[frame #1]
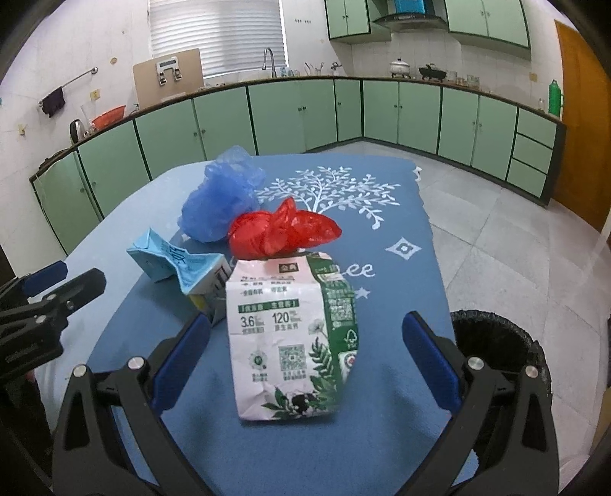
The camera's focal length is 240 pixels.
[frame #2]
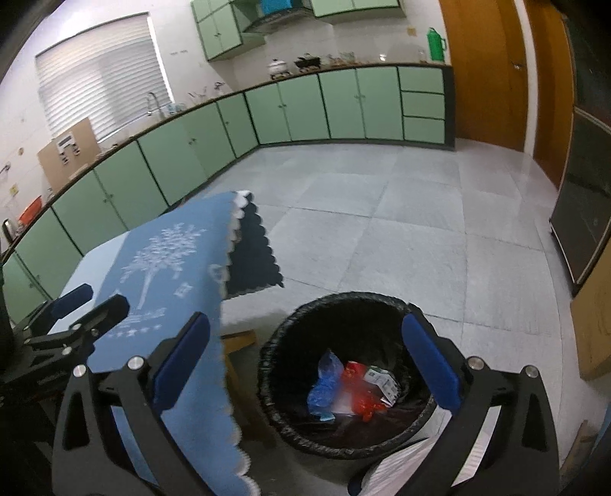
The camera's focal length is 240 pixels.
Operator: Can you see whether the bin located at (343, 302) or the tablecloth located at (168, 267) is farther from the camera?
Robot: My answer is the bin.
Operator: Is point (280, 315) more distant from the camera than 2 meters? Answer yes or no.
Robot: no
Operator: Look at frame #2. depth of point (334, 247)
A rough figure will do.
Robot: Around 1.05 meters.
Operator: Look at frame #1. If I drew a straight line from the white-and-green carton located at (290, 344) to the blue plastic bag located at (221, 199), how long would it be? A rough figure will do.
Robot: Approximately 0.14 meters.
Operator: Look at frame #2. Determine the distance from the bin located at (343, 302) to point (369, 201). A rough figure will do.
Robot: Somewhere around 0.91 meters.
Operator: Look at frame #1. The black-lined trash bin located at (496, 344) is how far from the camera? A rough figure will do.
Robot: Around 0.33 meters.
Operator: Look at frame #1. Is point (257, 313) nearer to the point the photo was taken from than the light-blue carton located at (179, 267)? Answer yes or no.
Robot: yes
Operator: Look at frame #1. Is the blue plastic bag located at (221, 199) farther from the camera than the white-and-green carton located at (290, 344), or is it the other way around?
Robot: The blue plastic bag sits farther back.
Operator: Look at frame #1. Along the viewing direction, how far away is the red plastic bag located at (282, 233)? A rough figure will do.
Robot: Approximately 0.16 meters.
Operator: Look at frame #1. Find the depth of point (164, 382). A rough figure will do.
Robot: Approximately 0.06 meters.
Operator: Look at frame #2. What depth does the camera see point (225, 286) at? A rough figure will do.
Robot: 0.32 meters, roughly.
